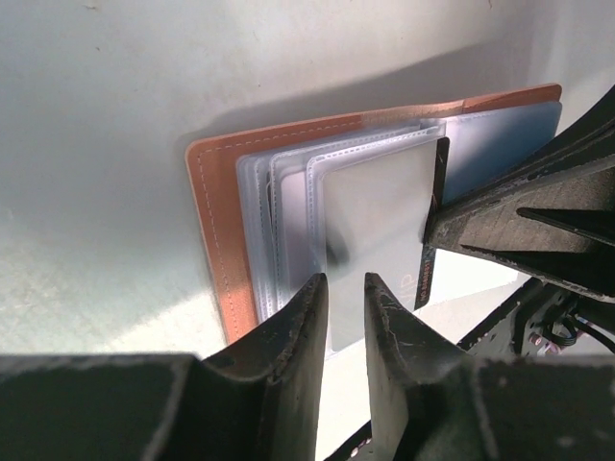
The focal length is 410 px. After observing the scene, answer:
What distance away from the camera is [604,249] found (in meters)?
0.160

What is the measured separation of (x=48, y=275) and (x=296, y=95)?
8.9cm

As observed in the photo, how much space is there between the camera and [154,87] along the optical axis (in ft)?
0.371

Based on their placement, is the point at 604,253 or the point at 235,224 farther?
the point at 604,253

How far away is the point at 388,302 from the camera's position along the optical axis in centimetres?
10.8

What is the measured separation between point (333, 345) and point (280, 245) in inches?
2.42

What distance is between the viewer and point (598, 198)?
150 mm

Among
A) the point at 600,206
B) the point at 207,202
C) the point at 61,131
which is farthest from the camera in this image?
the point at 600,206

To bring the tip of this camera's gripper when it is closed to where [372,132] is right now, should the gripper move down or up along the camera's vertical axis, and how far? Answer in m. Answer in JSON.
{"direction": "up", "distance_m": 0.054}

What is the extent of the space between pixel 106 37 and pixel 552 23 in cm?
20.1

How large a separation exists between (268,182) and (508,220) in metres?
0.095

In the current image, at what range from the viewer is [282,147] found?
0.446 ft

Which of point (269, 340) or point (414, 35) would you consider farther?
point (414, 35)

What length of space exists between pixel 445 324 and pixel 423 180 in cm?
13.4

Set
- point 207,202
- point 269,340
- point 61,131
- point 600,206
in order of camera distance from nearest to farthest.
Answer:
point 269,340 < point 61,131 < point 207,202 < point 600,206

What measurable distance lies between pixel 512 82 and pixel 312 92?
119 millimetres

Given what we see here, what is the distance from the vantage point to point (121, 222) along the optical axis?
0.123 m

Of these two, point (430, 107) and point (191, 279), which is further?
point (430, 107)

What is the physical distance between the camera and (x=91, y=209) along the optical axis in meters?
0.117

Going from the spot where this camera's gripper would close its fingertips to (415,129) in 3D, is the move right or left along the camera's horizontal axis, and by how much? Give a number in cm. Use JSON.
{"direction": "right", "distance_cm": 2.7}

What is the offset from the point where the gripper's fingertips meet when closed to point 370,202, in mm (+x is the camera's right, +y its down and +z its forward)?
(11, -29, 4)

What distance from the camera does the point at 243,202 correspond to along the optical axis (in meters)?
0.137

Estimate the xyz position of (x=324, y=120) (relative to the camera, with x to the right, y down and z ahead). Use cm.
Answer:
(0.6, -3.8, 14.3)

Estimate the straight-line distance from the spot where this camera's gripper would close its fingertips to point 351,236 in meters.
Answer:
0.018

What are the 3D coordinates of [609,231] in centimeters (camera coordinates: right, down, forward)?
(11.9, 0.1, 15.0)

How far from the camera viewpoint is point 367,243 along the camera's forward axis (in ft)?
0.530

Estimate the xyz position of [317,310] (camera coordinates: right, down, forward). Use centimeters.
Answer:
(0.3, 2.2, 11.5)
